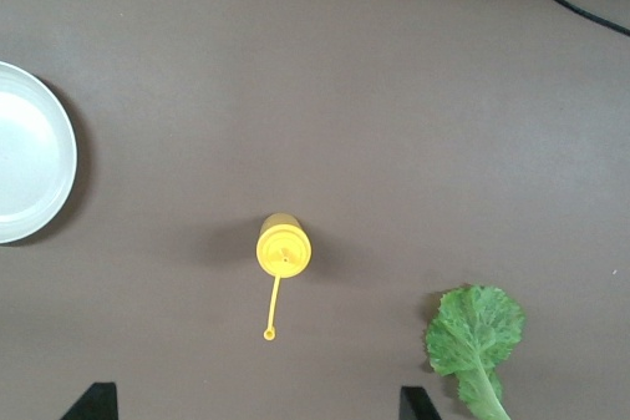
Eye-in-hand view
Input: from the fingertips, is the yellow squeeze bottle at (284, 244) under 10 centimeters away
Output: No.
